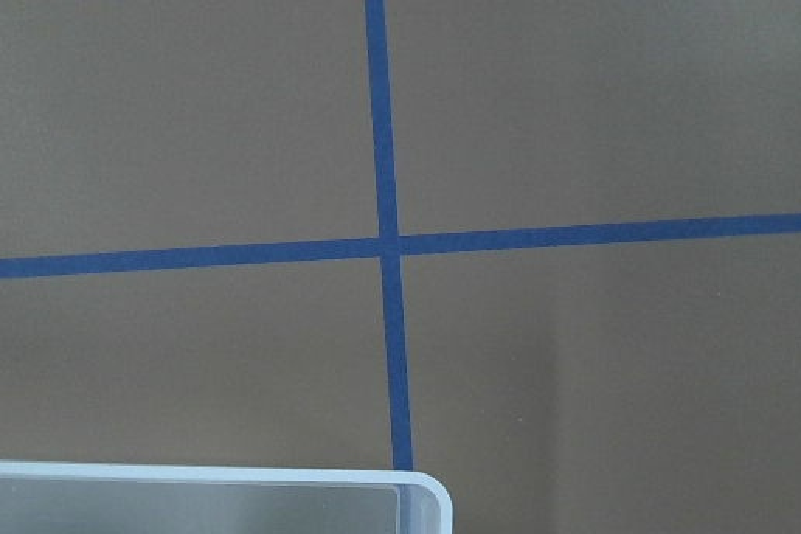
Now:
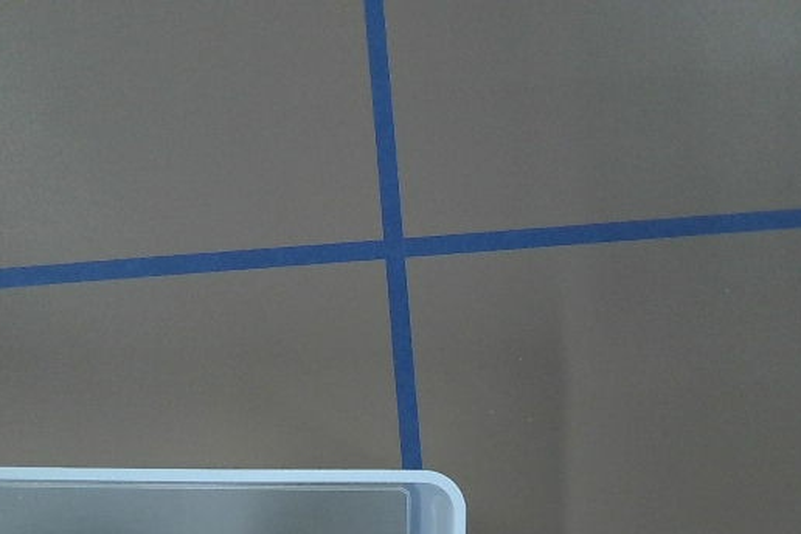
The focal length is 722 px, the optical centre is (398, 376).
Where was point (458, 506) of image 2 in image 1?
[446, 509]
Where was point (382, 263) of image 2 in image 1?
[377, 260]
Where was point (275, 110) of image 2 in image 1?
[273, 105]
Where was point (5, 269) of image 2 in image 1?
[0, 260]
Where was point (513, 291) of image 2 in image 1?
[508, 291]
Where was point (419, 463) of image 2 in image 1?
[410, 461]
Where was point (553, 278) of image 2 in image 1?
[548, 279]
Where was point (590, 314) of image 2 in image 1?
[585, 316]
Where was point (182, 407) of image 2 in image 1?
[175, 401]
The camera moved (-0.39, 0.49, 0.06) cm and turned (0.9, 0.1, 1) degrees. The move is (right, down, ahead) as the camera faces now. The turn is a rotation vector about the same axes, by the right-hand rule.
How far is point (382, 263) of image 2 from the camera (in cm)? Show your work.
Same point in image 1: (377, 260)
Lens distortion: small
Corrected for the turn = (377, 260) rotated by (-0.9, -0.1, -1) degrees = (374, 272)
Shift in y = 272 - 263 = 9 px, too small to triangulate
Depth by eye: about 36.6 cm
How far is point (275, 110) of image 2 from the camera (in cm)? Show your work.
Same point in image 1: (273, 105)
Lens distortion: small
Corrected for the turn = (273, 105) rotated by (-0.9, -0.1, -1) degrees = (268, 120)
Shift in y = 120 - 110 = 10 px
Pixels from centre = 120 - 376 = -256 px
Depth = (focal length * move down - pixels from centre * move ahead) / shift = (722 * 0.49 - (-256) * 0.06) / 10 = (353.78 - (-15.36)) / 10 = 369.14 / 10 = 36.9 cm
